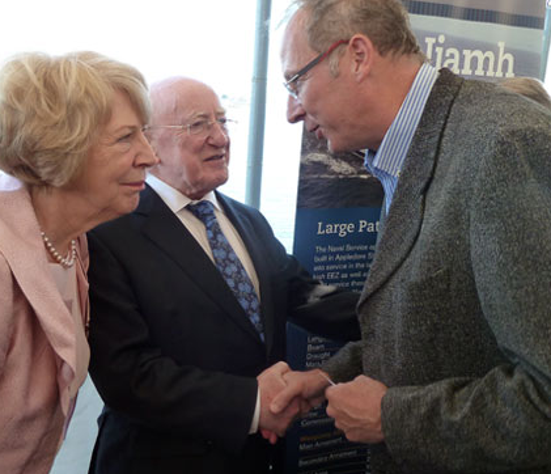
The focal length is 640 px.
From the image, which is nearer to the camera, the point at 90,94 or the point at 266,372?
the point at 90,94

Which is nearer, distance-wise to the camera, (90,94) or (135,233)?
(90,94)

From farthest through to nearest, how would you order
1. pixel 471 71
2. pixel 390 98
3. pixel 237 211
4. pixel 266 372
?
pixel 471 71
pixel 237 211
pixel 266 372
pixel 390 98

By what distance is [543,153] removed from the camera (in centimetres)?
110

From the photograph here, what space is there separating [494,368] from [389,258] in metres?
0.29

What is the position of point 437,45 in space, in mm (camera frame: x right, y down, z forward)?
(677, -800, 2731)

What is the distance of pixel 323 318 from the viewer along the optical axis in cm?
220

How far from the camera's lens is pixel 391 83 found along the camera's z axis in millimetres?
1471

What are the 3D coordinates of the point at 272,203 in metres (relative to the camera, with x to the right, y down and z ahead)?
(-0.01, -0.16, 3.00)

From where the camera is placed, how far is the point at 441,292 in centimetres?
121

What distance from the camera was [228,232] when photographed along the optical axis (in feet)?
6.63

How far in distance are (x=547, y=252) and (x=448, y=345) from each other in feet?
0.96

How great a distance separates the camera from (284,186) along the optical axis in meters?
3.08

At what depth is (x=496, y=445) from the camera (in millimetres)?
1113

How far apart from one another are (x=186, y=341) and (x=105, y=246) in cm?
34

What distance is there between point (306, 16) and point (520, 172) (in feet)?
2.27

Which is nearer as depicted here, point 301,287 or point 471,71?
point 301,287

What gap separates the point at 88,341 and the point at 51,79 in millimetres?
697

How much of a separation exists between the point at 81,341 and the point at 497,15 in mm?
2322

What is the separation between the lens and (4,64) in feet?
4.60

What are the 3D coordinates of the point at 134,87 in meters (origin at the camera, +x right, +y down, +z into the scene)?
(-0.34, -0.36, 1.53)

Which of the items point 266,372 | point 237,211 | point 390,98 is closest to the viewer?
point 390,98

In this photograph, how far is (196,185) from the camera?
1973 mm
